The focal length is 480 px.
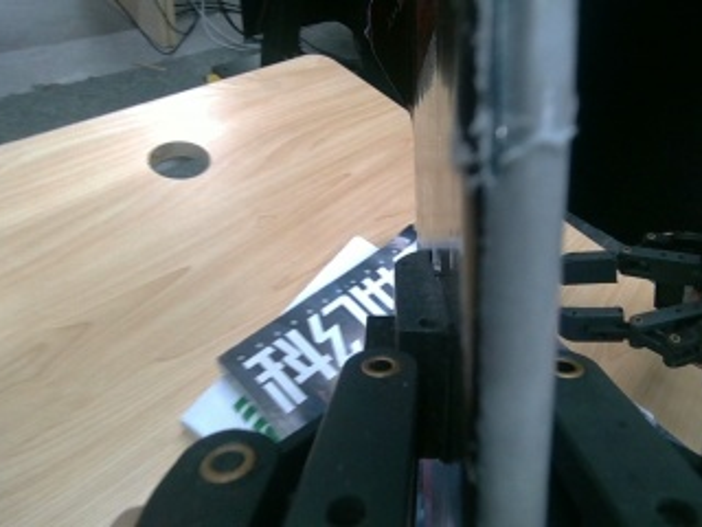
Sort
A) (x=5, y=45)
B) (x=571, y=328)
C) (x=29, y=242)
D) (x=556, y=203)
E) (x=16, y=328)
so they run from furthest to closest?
(x=5, y=45)
(x=29, y=242)
(x=16, y=328)
(x=571, y=328)
(x=556, y=203)

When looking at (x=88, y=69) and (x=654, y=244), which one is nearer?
(x=654, y=244)

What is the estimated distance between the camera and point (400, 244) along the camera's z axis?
367mm

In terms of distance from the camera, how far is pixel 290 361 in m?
0.29

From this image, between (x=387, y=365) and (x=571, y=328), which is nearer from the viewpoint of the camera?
(x=387, y=365)

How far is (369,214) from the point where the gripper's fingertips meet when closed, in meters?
0.32

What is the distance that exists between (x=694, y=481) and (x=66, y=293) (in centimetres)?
35.8

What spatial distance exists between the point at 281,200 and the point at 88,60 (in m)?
1.39

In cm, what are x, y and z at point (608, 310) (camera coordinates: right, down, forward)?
(15.6, 2.9, 27.4)

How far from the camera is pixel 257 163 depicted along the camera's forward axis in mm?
439

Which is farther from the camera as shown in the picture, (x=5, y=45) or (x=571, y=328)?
(x=5, y=45)

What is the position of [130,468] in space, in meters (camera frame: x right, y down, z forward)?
(-0.119, 0.112, 0.268)

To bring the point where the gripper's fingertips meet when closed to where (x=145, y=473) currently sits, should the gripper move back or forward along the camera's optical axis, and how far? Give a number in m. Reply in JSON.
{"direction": "forward", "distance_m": 0.157}

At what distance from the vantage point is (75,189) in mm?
384

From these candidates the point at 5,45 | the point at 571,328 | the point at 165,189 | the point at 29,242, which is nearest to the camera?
the point at 571,328

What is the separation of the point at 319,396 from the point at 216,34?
1.74m

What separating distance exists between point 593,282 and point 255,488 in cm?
32.3

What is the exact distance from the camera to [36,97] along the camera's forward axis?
1331 mm

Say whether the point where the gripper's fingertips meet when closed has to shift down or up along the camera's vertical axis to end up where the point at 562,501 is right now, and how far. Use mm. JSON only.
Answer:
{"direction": "down", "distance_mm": 24}

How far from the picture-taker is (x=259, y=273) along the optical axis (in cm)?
36.4

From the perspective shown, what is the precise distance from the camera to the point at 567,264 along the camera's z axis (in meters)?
0.32

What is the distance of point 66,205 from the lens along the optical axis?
14.72 inches

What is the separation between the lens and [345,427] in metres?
0.06

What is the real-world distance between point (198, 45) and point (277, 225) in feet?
4.90

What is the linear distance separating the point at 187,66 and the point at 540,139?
1712 mm

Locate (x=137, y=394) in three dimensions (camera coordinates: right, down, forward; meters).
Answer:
(-0.126, 0.078, 0.294)

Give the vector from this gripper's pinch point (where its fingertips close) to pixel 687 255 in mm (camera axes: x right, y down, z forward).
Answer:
(199, -11, 179)
